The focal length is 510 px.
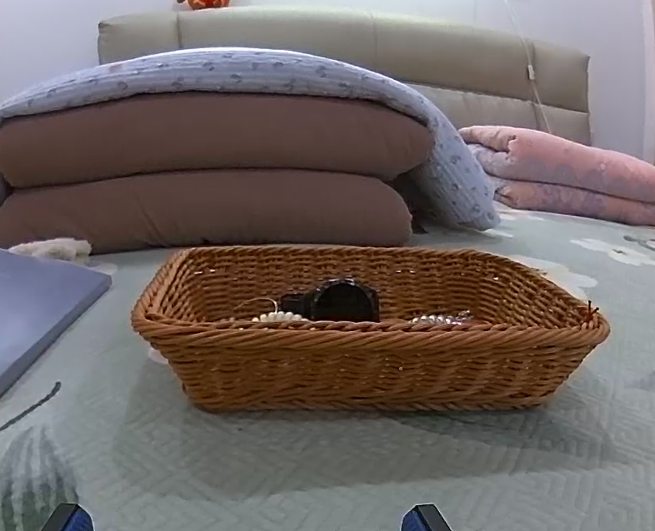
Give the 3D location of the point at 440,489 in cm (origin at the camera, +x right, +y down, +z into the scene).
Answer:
(5.8, 10.5, 22.8)

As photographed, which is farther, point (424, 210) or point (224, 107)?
point (424, 210)

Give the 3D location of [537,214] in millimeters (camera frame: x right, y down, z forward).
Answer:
(530, -148, 1229)

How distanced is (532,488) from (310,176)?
1.822ft

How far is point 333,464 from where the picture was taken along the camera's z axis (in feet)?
0.797

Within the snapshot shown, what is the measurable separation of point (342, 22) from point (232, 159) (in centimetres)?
125.4

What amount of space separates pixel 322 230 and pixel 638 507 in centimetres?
55.5

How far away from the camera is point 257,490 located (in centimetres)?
22.1

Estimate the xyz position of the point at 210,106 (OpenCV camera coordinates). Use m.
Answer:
(-0.150, -0.221, 0.667)

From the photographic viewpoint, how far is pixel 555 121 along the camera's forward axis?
186.5 centimetres

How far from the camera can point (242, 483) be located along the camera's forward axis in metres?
0.225

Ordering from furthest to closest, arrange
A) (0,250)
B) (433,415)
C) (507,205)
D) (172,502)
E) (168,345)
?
(507,205), (0,250), (433,415), (168,345), (172,502)

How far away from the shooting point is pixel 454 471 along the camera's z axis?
241mm

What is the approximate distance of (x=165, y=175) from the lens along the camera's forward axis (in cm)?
67.0

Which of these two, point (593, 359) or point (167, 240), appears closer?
point (593, 359)

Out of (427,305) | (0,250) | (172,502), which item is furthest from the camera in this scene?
(0,250)

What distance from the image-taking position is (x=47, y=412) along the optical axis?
271mm

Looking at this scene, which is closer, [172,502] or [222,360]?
[172,502]

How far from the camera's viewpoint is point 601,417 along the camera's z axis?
30.0 cm

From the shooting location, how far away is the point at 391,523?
204 mm

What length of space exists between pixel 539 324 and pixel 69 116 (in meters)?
0.611

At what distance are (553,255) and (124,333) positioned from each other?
654 millimetres

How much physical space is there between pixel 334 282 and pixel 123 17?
1.704 metres
